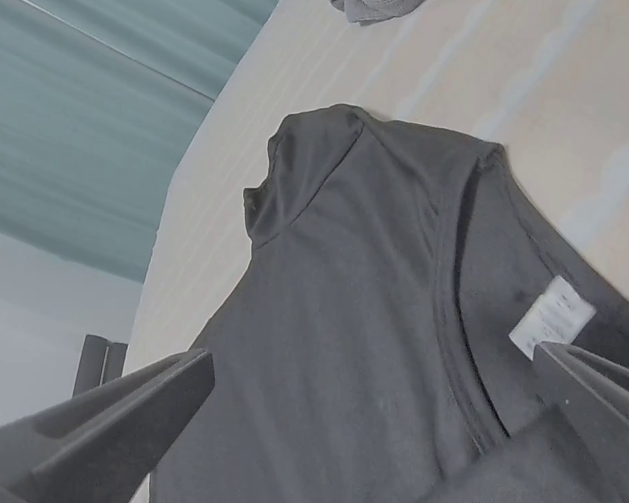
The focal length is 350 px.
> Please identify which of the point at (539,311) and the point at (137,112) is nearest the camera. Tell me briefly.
The point at (539,311), it seems.
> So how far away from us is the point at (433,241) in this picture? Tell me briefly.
Around 16.9 centimetres.
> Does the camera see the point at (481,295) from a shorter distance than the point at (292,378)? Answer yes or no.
Yes
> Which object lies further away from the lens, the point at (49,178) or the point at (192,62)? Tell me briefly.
The more distant is the point at (49,178).
